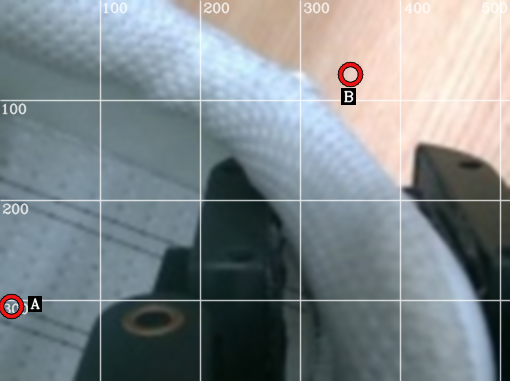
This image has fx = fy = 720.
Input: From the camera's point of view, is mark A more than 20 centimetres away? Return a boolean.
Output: False
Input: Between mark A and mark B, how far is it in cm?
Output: About 8.6 centimetres.
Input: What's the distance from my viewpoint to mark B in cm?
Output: About 16.0 centimetres.
